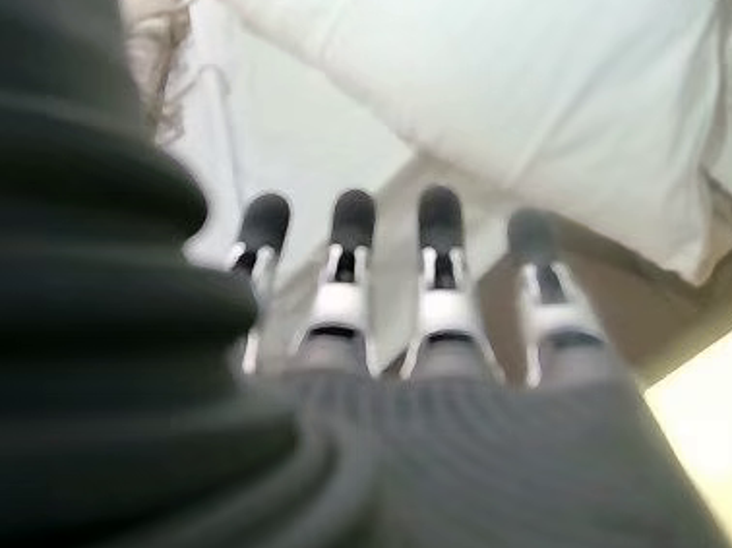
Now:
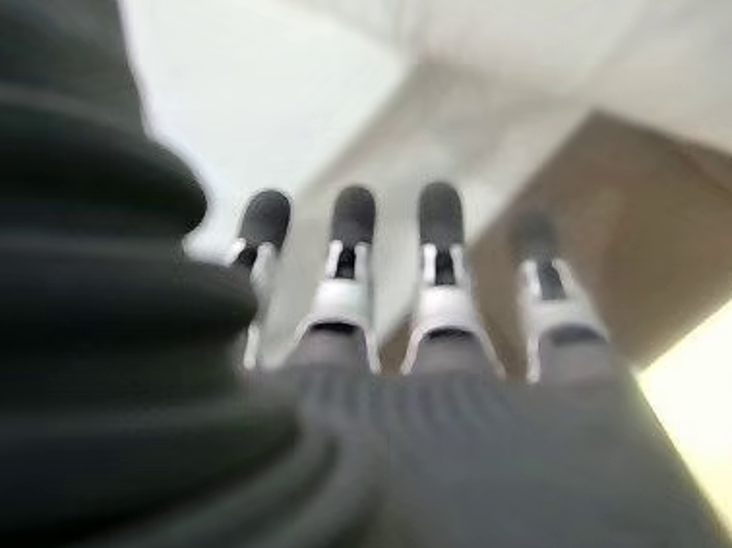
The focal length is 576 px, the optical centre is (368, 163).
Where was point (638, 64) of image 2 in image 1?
[548, 172]
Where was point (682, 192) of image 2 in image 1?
[620, 271]
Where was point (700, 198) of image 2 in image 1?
[632, 277]
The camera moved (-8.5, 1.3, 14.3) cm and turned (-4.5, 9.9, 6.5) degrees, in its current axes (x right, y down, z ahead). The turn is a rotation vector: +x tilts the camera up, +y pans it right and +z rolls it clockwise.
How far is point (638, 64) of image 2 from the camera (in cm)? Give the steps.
In image 1: (548, 172)
Lens distortion: small
Corrected for the turn = (548, 172) rotated by (4.5, -9.9, -6.5) degrees = (441, 113)
Parallax in x = 441 - 638 = -197 px
Pixels from centre = 441 - 368 = 73 px
Depth = (focal length * move right - pixels from centre * move ahead) / parallax = (576 * (-8.5) - 73 * 14.3) / (-197) = (-4896 - 1043.9) / (-197) = -5939.9 / (-197) = 30.2 cm
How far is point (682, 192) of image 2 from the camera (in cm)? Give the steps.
In image 1: (620, 271)
Lens distortion: small
Corrected for the turn = (620, 271) rotated by (4.5, -9.9, -6.5) degrees = (514, 198)
Parallax in x = 514 - 682 = -168 px
Pixels from centre = 514 - 368 = 146 px
Depth = (focal length * move right - pixels from centre * move ahead) / parallax = (576 * (-8.5) - 146 * 14.3) / (-168) = (-4896 - 2087.8) / (-168) = -6983.8 / (-168) = 41.6 cm
